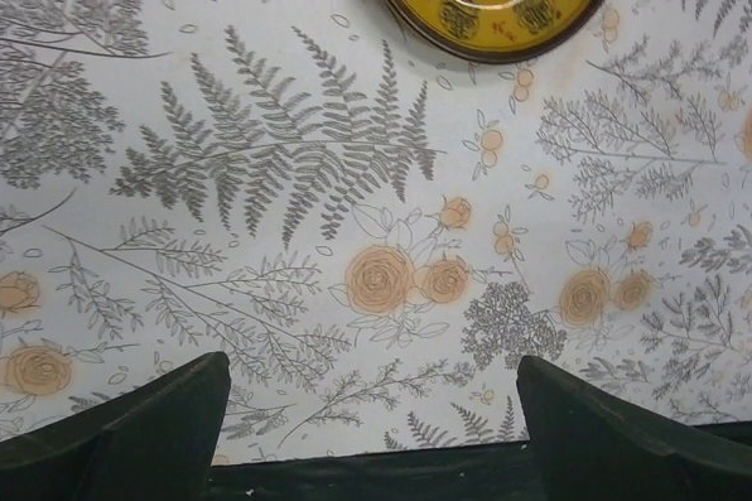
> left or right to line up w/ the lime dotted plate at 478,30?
right
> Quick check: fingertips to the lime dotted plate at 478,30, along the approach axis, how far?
7.0 in
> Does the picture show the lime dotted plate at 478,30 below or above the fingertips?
above
